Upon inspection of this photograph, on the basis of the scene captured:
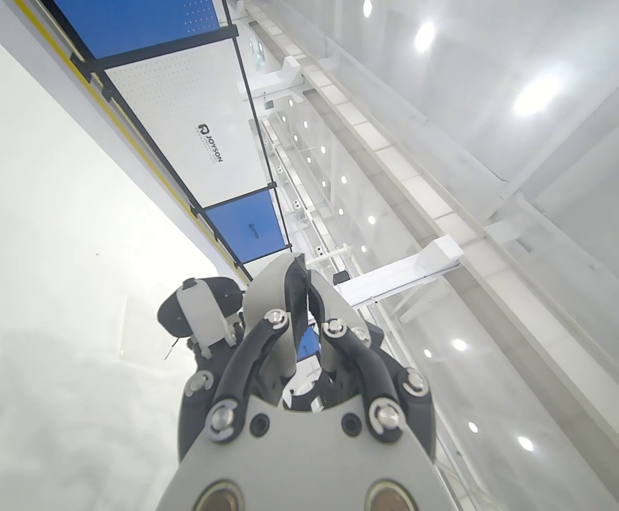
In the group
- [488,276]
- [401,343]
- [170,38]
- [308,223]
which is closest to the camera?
[170,38]

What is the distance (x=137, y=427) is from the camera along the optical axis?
0.782 ft

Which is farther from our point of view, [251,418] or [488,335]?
[488,335]

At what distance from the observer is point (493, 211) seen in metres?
2.518

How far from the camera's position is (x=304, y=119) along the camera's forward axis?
558.6 cm

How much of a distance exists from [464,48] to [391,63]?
128.0cm

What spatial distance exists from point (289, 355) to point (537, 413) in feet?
12.781

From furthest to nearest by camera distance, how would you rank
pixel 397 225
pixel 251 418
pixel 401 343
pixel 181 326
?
pixel 401 343, pixel 397 225, pixel 181 326, pixel 251 418

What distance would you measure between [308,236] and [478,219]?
3465mm

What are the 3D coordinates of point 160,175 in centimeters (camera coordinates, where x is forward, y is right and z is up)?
(207.4, -136.8, 88.8)

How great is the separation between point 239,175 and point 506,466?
5.222m

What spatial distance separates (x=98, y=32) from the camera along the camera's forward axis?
1277 mm

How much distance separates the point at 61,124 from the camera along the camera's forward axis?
288 mm

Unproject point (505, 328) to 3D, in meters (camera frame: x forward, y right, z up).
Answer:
(2.559, 2.405, -0.704)

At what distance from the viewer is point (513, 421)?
2.690m

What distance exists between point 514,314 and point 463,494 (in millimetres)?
3618

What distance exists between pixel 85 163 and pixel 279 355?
1.391 ft

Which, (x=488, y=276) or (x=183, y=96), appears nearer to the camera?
(x=183, y=96)

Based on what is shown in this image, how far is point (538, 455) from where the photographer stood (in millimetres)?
2403

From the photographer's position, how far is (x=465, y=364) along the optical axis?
329.6cm

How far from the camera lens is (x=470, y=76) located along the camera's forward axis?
7.514 feet

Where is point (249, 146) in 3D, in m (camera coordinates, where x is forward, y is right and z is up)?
(2.203, -0.546, 1.233)

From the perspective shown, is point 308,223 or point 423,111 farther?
point 308,223
